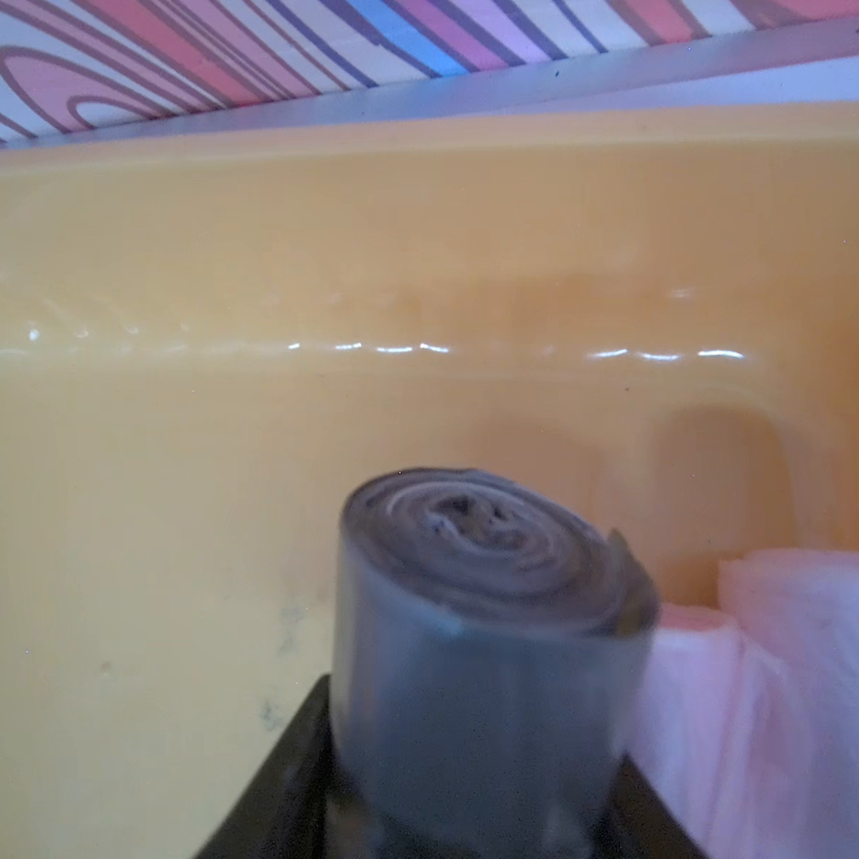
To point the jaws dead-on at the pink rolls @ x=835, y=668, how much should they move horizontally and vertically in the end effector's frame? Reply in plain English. Just 8.0 centimeters to the right and 0.3 centimeters up.
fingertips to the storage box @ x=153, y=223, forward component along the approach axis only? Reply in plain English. Something like 7.4 centimeters.
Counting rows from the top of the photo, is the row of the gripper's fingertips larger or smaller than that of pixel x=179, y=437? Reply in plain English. The row number is larger for the gripper's fingertips.
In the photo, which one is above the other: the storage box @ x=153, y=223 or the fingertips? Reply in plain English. In the photo, the storage box @ x=153, y=223 is above the fingertips.
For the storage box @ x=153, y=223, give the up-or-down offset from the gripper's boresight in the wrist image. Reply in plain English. Target offset 7.6 centimeters up.
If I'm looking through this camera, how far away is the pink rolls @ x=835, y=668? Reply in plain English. About 9.8 centimeters.
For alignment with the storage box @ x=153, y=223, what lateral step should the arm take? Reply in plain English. Just about 7.8 centimeters to the left.
